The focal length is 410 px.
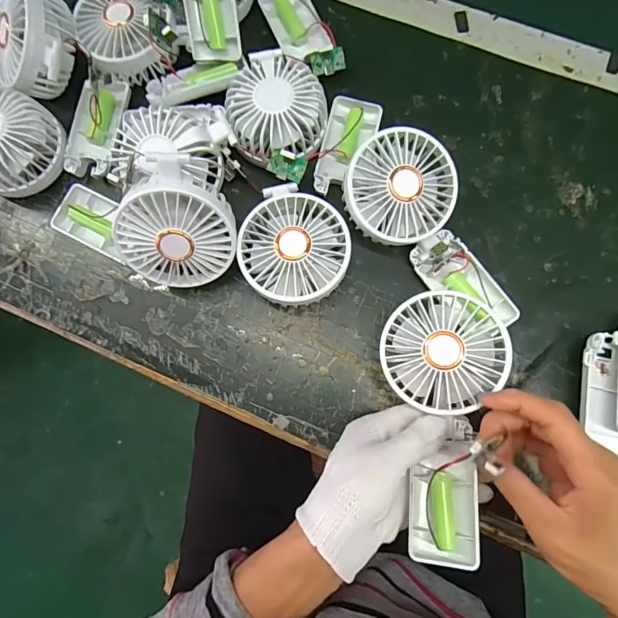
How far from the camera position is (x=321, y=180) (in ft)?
1.17

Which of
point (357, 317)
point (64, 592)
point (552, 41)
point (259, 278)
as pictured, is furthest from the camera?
point (64, 592)

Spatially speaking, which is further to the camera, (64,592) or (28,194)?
(64,592)

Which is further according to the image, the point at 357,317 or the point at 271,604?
the point at 357,317

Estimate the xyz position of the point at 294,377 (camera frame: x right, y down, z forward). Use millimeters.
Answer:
(-12, 56, 335)

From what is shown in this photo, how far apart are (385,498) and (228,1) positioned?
0.42 metres

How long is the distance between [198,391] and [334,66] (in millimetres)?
315

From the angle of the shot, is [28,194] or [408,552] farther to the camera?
[28,194]

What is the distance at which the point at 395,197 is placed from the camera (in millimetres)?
312

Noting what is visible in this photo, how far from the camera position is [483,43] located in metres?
0.39

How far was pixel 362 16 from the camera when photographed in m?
0.41

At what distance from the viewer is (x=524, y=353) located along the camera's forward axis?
1.094 feet

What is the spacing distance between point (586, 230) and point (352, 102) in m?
0.23

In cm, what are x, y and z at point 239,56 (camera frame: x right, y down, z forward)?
(-6.4, -23.2, 37.5)

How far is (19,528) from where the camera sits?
106.5 cm

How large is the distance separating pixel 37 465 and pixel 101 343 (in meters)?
1.01

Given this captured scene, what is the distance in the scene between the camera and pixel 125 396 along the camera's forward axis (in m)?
1.06

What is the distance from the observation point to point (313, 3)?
0.39 meters

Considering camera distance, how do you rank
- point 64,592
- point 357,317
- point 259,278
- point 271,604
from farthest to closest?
1. point 64,592
2. point 357,317
3. point 259,278
4. point 271,604

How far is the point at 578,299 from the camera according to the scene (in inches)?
13.38

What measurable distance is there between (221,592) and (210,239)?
23.7 centimetres

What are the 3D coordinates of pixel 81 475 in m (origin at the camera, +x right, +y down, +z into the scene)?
(-0.599, 0.437, 1.071)

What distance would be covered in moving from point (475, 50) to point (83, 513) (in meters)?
1.27
